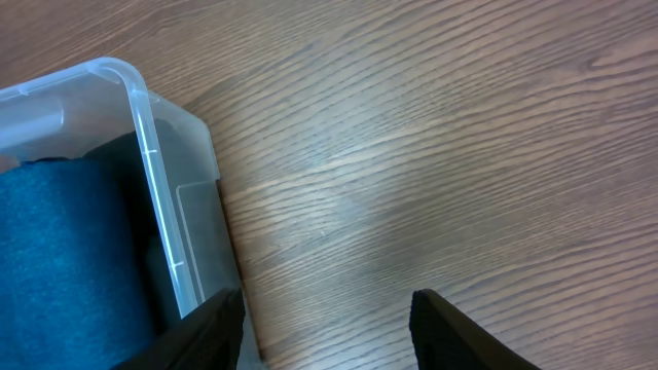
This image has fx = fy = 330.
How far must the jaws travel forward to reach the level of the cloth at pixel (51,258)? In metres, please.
0.117 metres.
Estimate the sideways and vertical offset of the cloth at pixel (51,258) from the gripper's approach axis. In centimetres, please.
Left: 19.4 centimetres and down: 7.4 centimetres.
